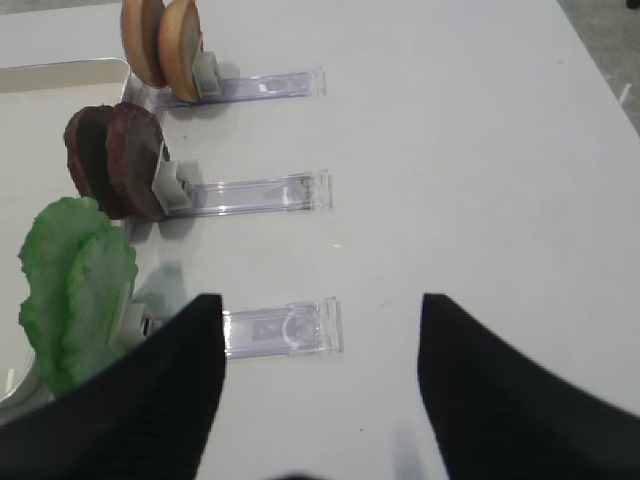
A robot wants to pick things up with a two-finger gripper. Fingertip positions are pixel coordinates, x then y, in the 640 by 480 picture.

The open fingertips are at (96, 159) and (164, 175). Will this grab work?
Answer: Yes

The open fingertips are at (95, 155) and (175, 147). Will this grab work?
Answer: Yes

